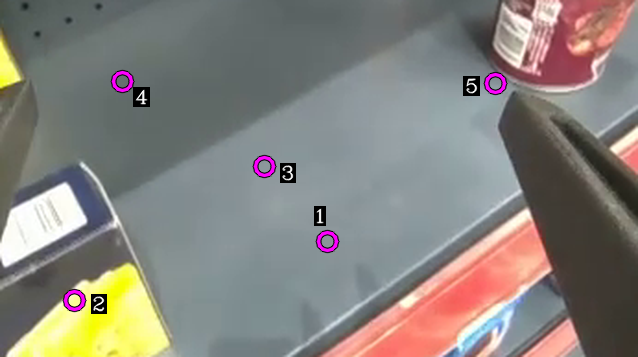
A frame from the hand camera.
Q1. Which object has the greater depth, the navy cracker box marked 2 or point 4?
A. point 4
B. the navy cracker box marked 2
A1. A. point 4

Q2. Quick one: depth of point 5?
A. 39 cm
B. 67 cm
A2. A. 39 cm

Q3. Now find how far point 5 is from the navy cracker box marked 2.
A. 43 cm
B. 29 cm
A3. B. 29 cm

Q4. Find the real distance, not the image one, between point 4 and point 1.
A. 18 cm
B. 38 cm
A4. A. 18 cm

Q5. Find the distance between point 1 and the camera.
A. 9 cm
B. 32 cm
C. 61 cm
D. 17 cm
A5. B. 32 cm

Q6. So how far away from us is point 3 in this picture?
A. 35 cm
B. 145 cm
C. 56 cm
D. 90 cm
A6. A. 35 cm

